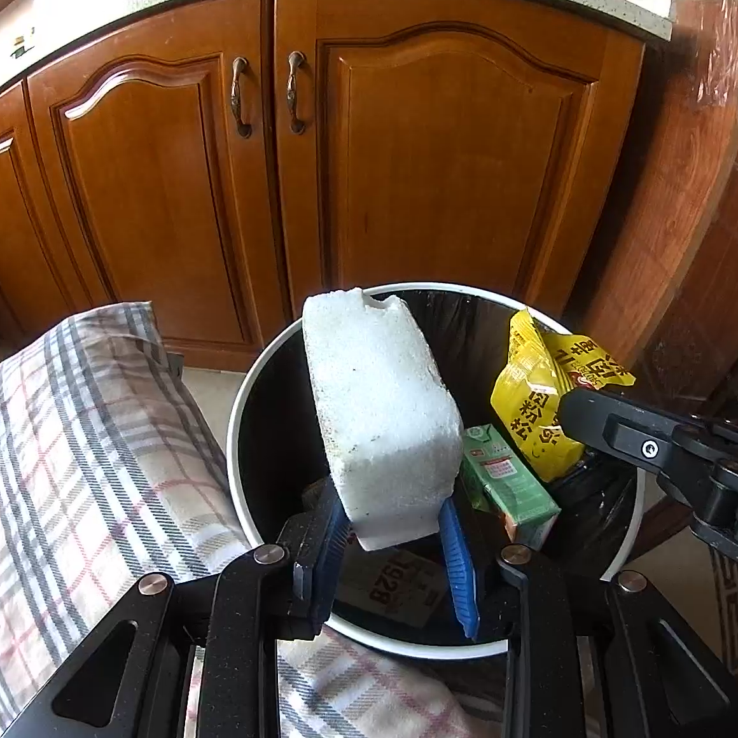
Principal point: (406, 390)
- Report the vector from the camera to the yellow wrapper as three numbers in inches, with axes x right, y up, z backward.
= (2.3, 0.3, -5.6)
